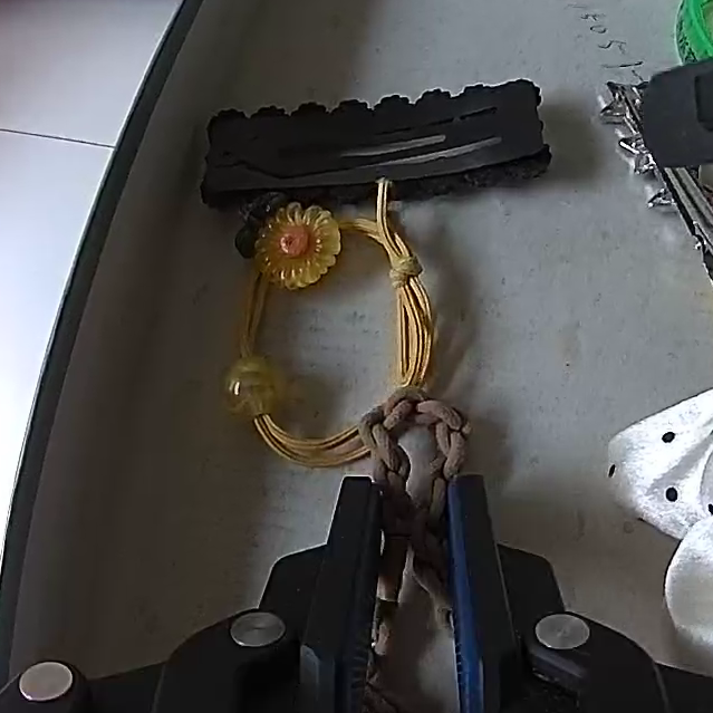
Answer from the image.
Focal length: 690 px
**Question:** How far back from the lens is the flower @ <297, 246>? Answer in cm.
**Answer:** Close to 14.2 cm.

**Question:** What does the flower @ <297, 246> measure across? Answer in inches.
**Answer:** Somewhere near 0.7 in.

